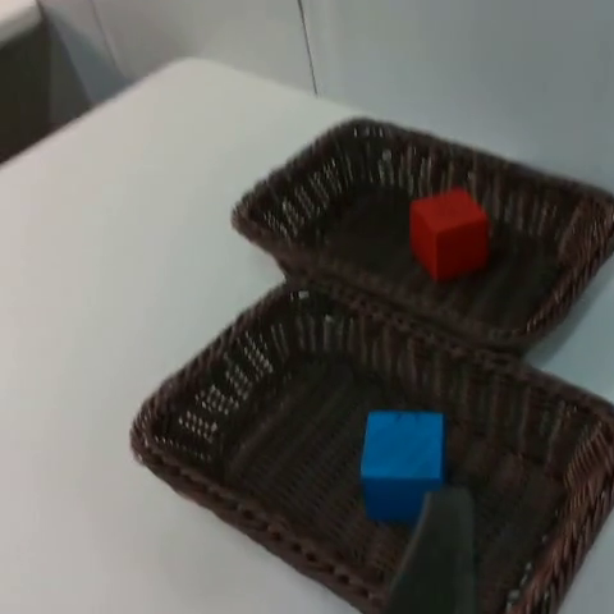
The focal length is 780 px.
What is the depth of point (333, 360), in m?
0.599
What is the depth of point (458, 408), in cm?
55.1
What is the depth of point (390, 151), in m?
0.718
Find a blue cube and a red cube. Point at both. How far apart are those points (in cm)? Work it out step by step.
Blue cube: pixel (404, 441), depth ≈ 48.4 cm
Red cube: pixel (448, 223), depth ≈ 61.2 cm
Difference in the image plane ≈ 15.7 cm
Depth difference = 61.2 - 48.4 = 12.8 cm
Total distance = √(difference in the image plane² + depth difference²) = √(15.7² + 12.8²) = 20.3 cm
